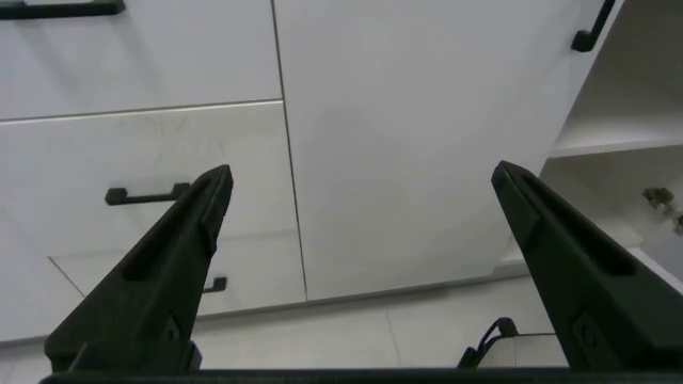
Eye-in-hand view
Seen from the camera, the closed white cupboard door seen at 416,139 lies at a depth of 467 mm.
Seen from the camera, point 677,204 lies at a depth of 686 mm.
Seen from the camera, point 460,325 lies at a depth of 751 mm.
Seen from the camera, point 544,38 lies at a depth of 403 mm.
